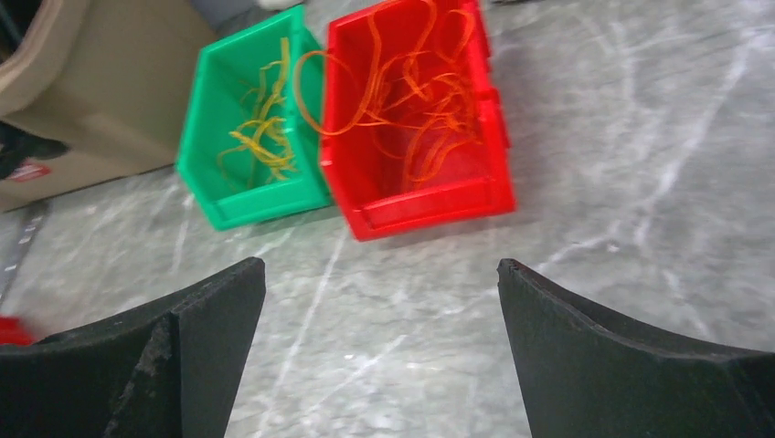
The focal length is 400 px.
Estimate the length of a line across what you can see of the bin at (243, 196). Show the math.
Physical size ≈ 18.4 cm
Edge pixels: (242, 31), (256, 222)
Size in pixels = sqrt((256 - 242)^2 + (222 - 31)^2) = 192 px
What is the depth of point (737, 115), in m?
0.256
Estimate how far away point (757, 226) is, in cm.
23.0
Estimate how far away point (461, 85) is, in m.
0.304
